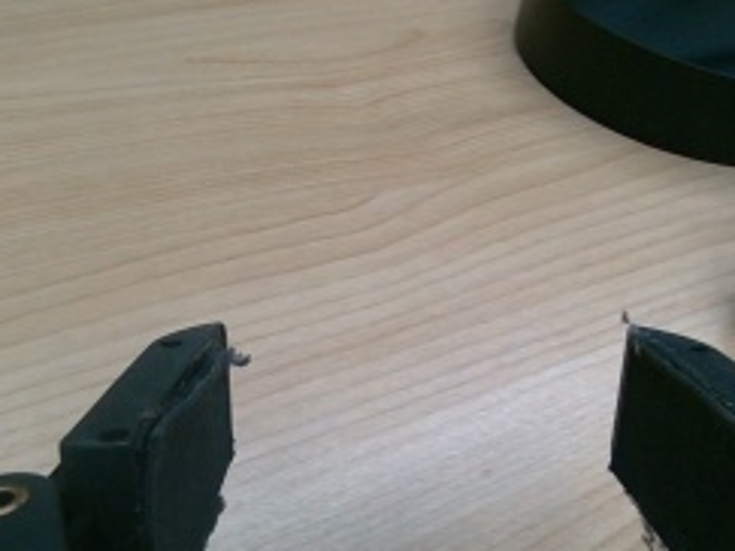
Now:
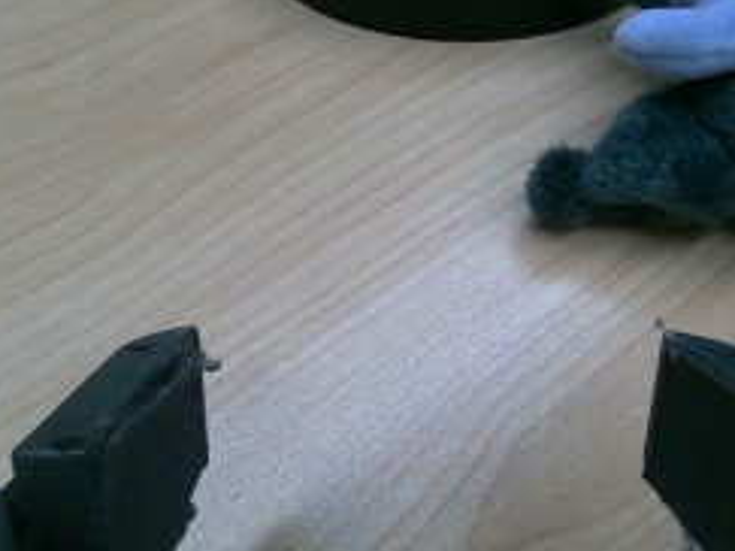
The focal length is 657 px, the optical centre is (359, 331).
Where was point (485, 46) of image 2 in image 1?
[706, 166]
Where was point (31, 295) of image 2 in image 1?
[318, 267]
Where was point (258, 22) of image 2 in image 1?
[511, 97]
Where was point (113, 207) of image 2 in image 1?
[387, 215]
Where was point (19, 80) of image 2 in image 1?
[308, 92]
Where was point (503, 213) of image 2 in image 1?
[718, 307]
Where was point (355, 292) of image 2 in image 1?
[590, 337]
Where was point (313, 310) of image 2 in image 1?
[554, 342]
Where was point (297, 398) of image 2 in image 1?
[540, 408]
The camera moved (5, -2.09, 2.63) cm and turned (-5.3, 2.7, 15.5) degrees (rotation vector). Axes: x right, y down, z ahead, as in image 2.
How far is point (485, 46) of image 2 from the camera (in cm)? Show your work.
In image 1: (706, 166)
Lens distortion: small
Without the rotation = (706, 166) rotated by (5.3, -2.7, -15.5) degrees = (614, 20)
Disparity in x = 614 − 485 = 129 px
Pixels from centre = 614 − 359 = 255 px
Depth = (focal length × move right − pixels from centre × move ahead) ÷ disparity = (657 × 5 − 255 × 2.63) ÷ 129 = (3285 − 670.65) ÷ 129 = 2614.35 ÷ 129 = 20.3 cm
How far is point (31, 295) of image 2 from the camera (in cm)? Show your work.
In image 1: (318, 267)
Lens distortion: small
Without the rotation = (318, 267) rotated by (5.3, -2.7, -15.5) degrees = (262, 223)
Disparity in x = 262 − 31 = 231 px
Pixels from centre = 262 − 359 = -97 px
Depth = (focal length × move right − pixels from centre × move ahead) ÷ disparity = (657 × 5 − (-97) × 2.63) ÷ 231 = (3285 − (-255.11)) ÷ 231 = 3540.11 ÷ 231 = 15.3 cm
